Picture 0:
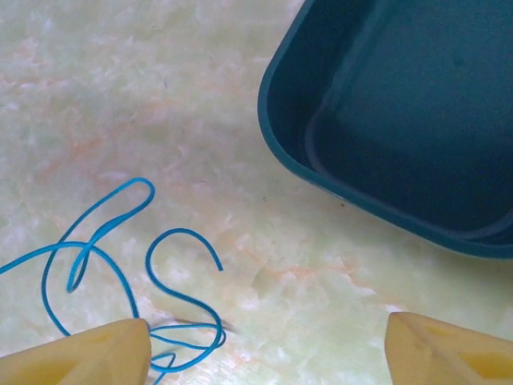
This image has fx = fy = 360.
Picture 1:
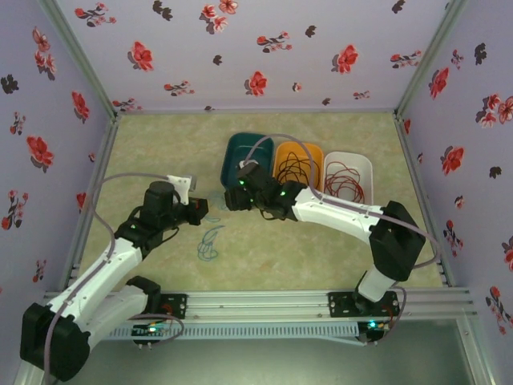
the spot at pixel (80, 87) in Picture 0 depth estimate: 33.4 cm
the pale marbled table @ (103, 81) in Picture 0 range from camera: 32.6 cm
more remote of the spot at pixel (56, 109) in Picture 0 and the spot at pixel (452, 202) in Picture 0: the spot at pixel (56, 109) in Picture 0
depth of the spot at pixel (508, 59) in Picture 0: 21.6 cm
